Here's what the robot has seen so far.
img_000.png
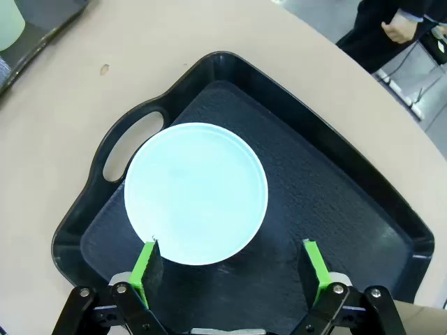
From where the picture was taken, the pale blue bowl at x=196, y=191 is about 0.19 m away.
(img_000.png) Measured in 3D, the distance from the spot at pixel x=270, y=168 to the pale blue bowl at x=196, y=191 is 0.10 m.
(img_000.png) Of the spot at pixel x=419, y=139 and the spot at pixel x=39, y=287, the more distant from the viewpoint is the spot at pixel x=419, y=139.
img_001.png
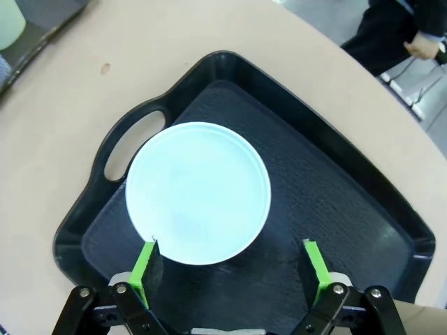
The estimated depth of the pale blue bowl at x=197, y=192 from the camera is 0.19 m.
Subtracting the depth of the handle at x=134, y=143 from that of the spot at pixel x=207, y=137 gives -0.05 m.
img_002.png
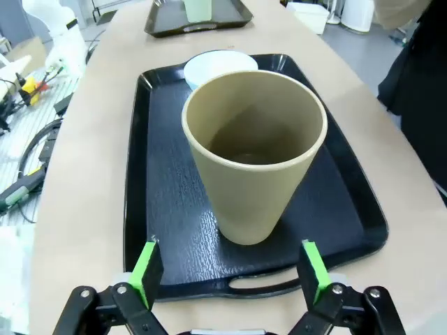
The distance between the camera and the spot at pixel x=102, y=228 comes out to 0.28 m.
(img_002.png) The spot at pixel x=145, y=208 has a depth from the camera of 0.29 m.
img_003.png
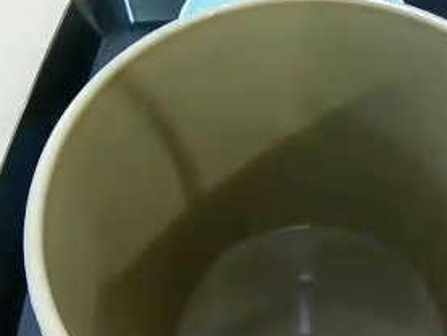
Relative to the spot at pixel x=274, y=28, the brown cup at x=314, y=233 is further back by 0.04 m.
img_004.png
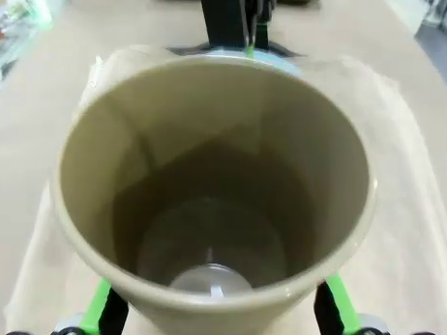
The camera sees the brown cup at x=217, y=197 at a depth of 0.16 m.
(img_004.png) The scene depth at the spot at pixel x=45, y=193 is 0.27 m.
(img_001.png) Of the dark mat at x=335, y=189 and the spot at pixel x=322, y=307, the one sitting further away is the dark mat at x=335, y=189.
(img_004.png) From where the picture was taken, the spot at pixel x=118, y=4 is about 0.52 m away.
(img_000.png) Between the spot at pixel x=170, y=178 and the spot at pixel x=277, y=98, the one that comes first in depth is the spot at pixel x=170, y=178.
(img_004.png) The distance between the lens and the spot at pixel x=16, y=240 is 0.24 m.
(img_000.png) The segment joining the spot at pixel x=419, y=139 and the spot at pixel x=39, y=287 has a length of 0.55 m.
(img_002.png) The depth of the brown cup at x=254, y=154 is 0.24 m.
